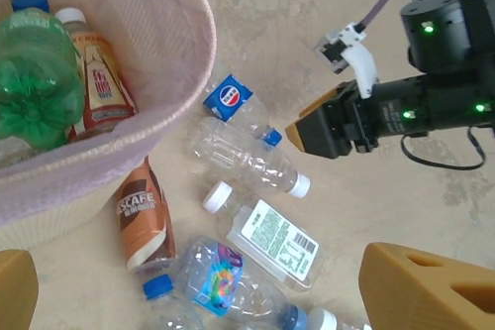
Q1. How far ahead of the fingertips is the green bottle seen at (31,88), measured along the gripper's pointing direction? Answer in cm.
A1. Around 13.5cm forward.

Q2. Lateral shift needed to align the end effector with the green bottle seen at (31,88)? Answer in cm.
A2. Best guess: 9.3cm left.

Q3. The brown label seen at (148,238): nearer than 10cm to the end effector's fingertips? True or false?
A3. False.

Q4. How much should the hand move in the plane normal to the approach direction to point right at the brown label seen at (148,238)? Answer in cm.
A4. Move the gripper 4.6cm left and 20.7cm down.

